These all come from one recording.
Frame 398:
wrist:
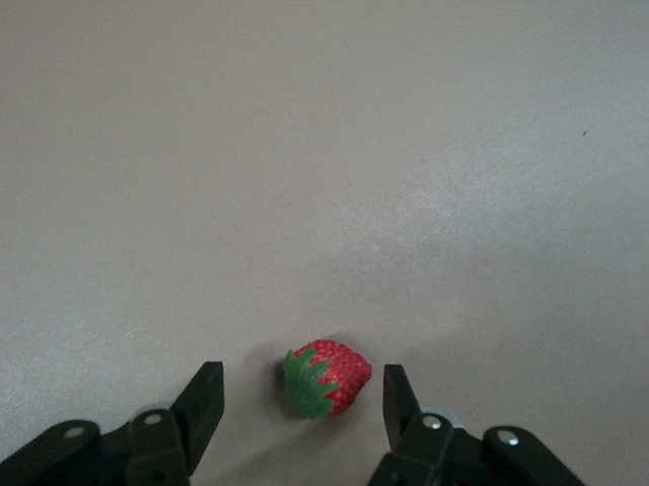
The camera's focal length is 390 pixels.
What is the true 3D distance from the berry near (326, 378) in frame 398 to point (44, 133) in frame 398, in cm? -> The segment joining the berry near (326, 378) in frame 398 and point (44, 133) in frame 398 has a length of 17.6cm.
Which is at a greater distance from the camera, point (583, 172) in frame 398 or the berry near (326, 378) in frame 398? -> Of point (583, 172) in frame 398 and the berry near (326, 378) in frame 398, the one farther from the camera is point (583, 172) in frame 398.
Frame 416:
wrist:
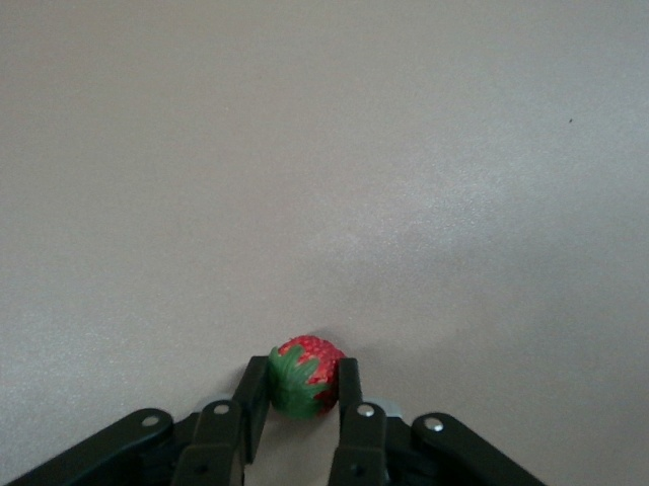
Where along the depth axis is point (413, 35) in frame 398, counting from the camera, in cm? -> Judging by eye, point (413, 35) in frame 398 is 22.0cm from the camera.
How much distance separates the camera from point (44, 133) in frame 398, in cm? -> The picture puts point (44, 133) in frame 398 at a depth of 18.7cm.
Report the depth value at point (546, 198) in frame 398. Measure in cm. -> The z-distance from the camera to point (546, 198) in frame 398 is 20.8cm.
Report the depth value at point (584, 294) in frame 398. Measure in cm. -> The range from the camera to point (584, 294) in frame 398 is 20.0cm.
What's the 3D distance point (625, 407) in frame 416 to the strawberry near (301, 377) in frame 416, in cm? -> Measured in 3D, the distance from point (625, 407) in frame 416 to the strawberry near (301, 377) in frame 416 is 15.6cm.
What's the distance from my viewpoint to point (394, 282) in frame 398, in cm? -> The distance between the lens and point (394, 282) in frame 398 is 19.1cm.
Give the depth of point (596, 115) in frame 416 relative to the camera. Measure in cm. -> From where the picture was taken, point (596, 115) in frame 416 is about 21.5cm away.
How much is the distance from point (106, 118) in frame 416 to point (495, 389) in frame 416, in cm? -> A string stretched from point (106, 118) in frame 416 to point (495, 389) in frame 416 would measure 22.0cm.
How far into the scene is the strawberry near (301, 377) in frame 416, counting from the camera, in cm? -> The range from the camera to the strawberry near (301, 377) in frame 416 is 14.4cm.
